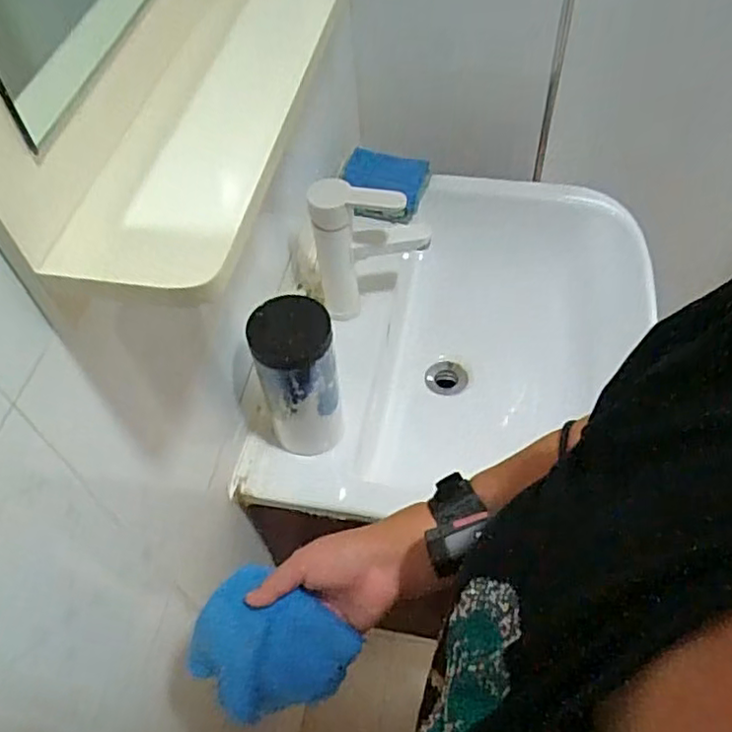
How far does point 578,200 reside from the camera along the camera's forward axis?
1.054 meters

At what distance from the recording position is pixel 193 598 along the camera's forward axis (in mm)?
661

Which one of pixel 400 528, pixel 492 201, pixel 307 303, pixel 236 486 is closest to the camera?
pixel 400 528

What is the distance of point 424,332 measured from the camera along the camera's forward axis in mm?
993

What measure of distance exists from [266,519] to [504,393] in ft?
1.485

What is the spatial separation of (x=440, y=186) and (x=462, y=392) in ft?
1.053

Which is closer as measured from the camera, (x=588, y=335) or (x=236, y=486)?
(x=236, y=486)

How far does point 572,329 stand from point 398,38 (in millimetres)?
512

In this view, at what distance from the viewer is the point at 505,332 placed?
1.054 m

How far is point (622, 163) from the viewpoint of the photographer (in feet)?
4.287

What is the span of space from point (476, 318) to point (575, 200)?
240 millimetres

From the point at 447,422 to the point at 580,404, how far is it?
0.802 feet

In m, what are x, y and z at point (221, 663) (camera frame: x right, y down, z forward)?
(-0.112, 0.231, 0.485)

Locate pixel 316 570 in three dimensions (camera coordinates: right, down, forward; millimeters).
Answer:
(-38, 156, 484)

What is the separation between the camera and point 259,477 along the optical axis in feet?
2.456

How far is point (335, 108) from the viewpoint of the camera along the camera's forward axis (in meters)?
1.169

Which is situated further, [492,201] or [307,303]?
[492,201]

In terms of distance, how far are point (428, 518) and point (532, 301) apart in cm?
65.9

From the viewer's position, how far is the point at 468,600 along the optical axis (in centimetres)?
31.4

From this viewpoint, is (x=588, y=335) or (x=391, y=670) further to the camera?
(x=391, y=670)

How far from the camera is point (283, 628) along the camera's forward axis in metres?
0.493

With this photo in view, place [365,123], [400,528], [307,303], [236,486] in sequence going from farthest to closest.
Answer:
1. [365,123]
2. [236,486]
3. [307,303]
4. [400,528]

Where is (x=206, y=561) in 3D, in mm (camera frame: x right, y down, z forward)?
(-171, 210, 679)
